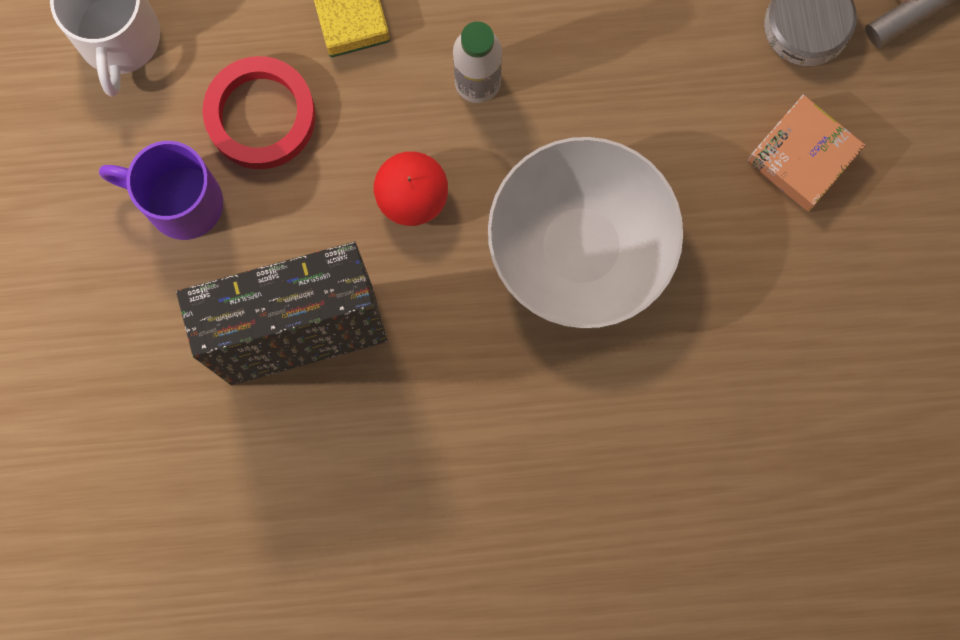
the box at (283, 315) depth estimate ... 1.3 meters
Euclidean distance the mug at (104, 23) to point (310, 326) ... 0.4 meters
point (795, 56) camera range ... 1.6 meters
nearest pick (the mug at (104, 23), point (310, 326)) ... point (310, 326)
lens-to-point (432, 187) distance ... 1.5 meters
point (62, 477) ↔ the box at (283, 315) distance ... 0.3 meters
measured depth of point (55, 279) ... 1.6 meters
